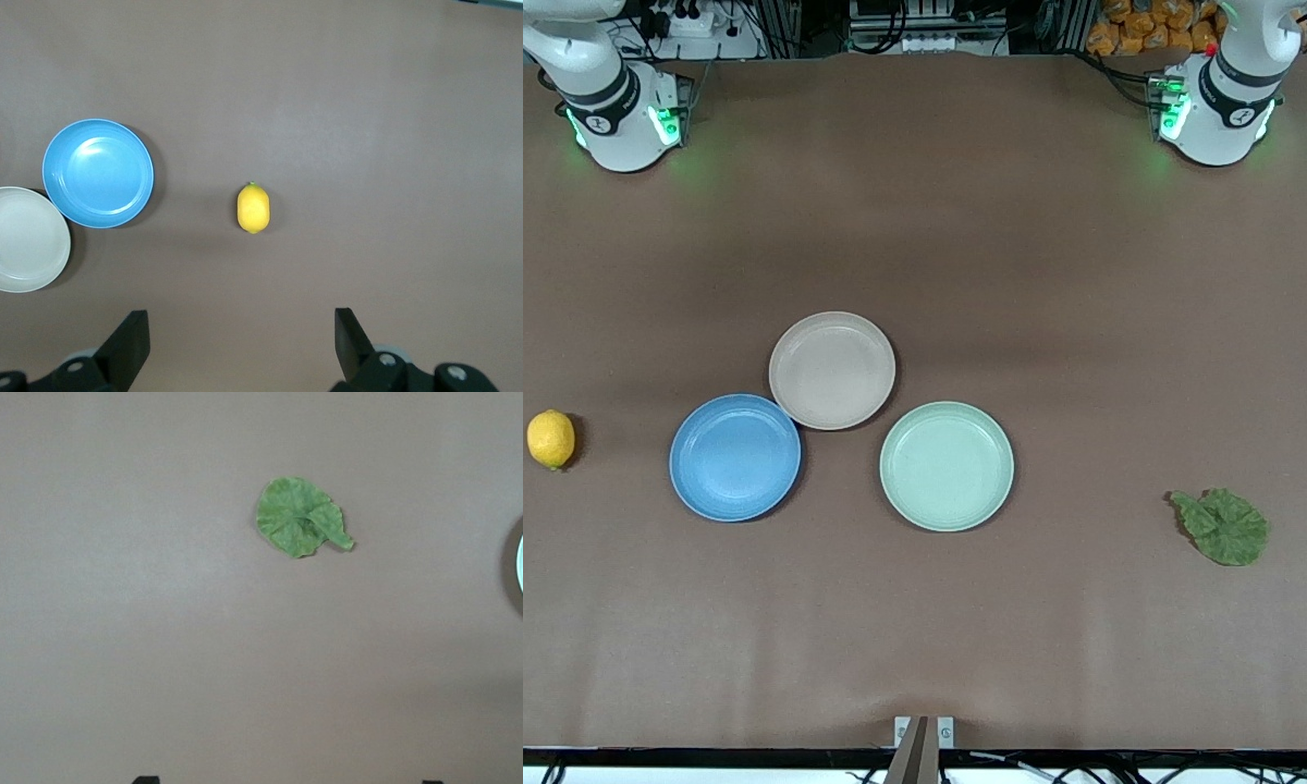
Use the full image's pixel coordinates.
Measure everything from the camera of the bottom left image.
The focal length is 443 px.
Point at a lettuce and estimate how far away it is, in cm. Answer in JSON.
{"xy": [302, 516], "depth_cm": 63.6}
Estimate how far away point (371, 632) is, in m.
0.666
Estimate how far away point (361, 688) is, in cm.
67.4
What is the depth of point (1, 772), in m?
0.677
